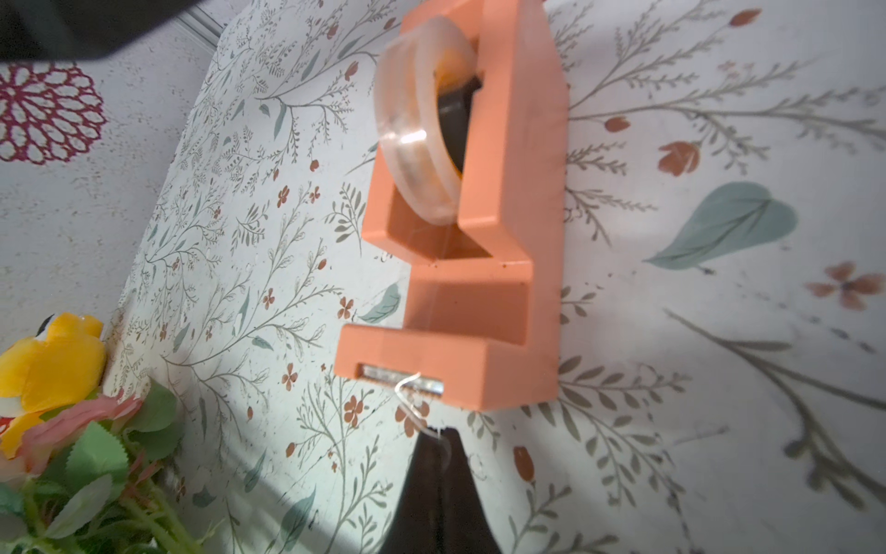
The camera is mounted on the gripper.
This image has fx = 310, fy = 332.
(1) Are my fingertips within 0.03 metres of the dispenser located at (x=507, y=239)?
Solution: nope
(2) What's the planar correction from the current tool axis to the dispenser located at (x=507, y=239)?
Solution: right: 0.015 metres, then up: 0.062 metres
